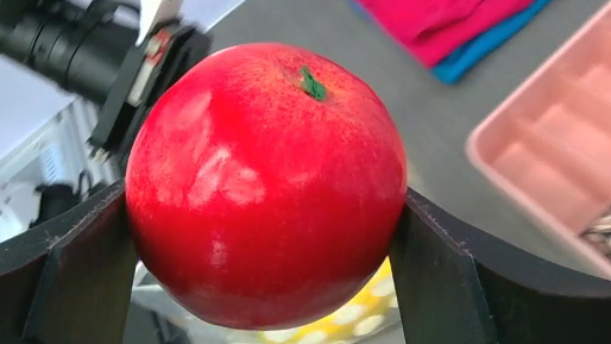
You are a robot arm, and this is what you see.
I'd like to know the width of the red apple near (266, 169).
Options: 4 centimeters | 12 centimeters | 7 centimeters | 20 centimeters
7 centimeters
Depth to the red apple near (266, 169), please.
Options: 18 centimeters | 10 centimeters
10 centimeters
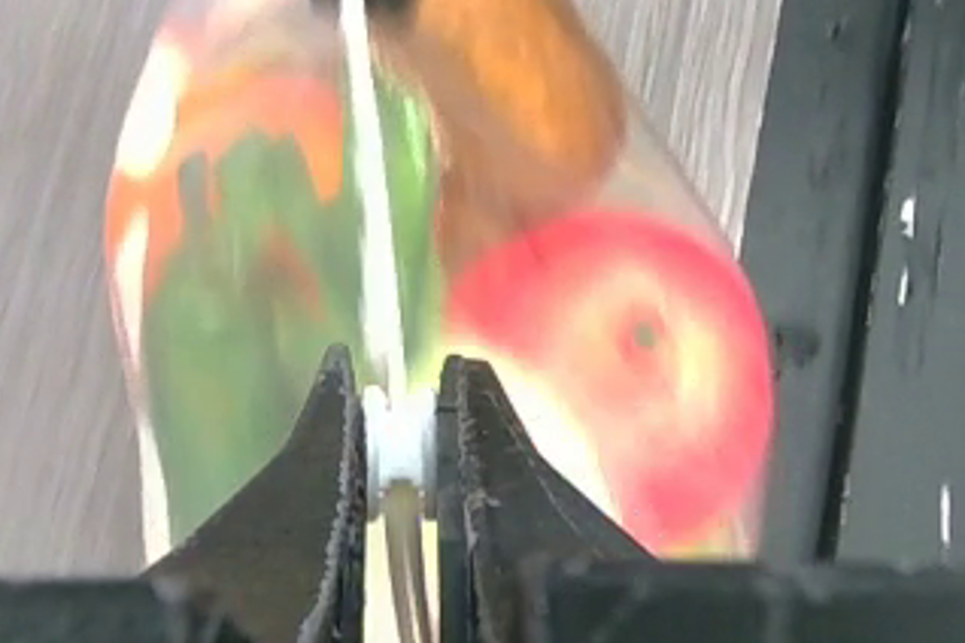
Depth to the apple near (611, 307), please.
Options: 23 centimeters | 47 centimeters
23 centimeters
